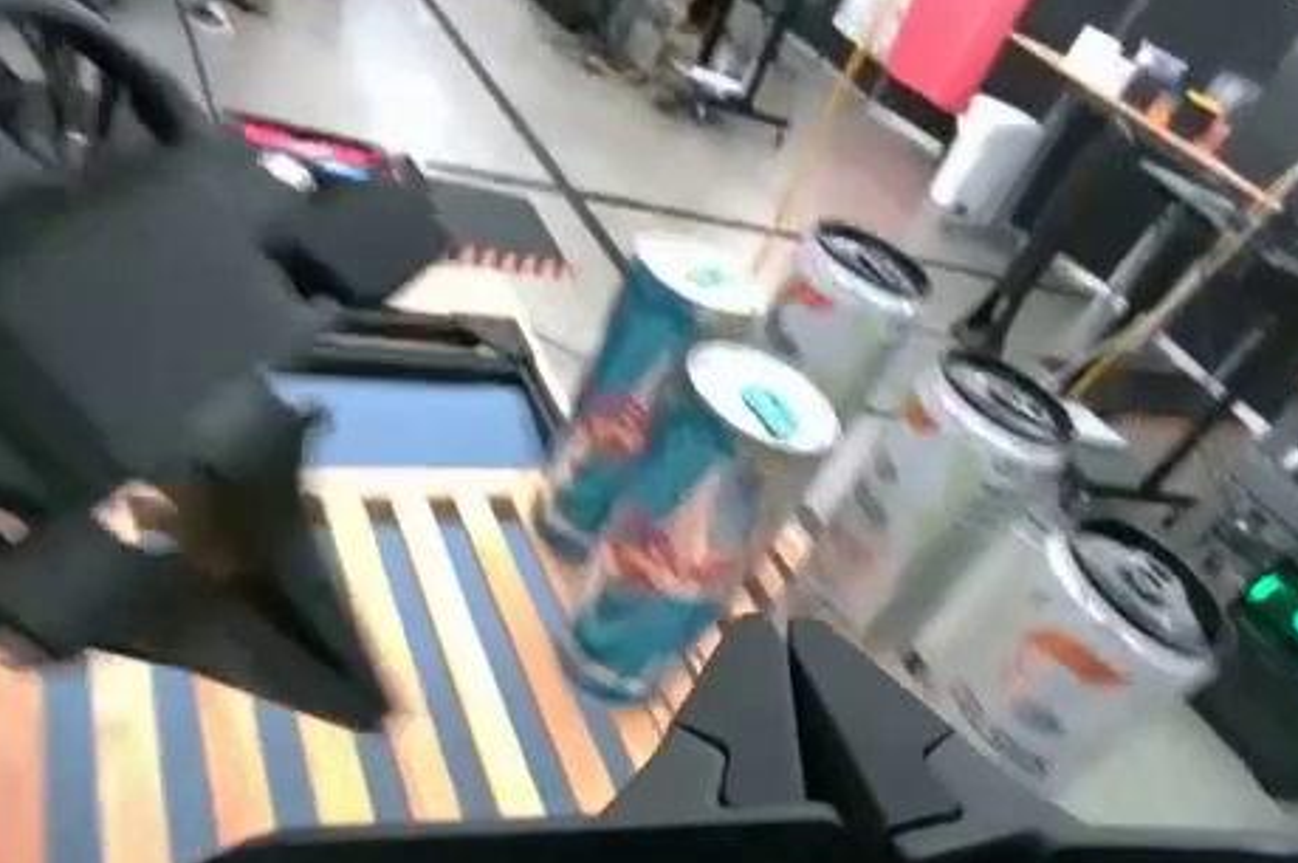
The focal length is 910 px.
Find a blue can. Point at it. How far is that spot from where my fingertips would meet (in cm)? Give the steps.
Where the fingertips would meet: pixel (795, 656), depth: about 10.9 cm
Blue can: pixel (743, 435), depth: about 28.2 cm
Forward = object depth - fingertip depth = 28.2 - 10.9 = 17.3 cm
Right of the fingertips: about 0.1 cm
Down from the fingertips: about -3.9 cm
Distance = sqrt(forward^2 + right^2 + down^2) = sqrt(17.3^2 + 0.1^2 + (-3.9)^2) = 17.7 cm
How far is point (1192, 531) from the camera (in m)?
2.820
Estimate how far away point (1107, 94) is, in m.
3.986
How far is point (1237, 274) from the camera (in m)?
2.630
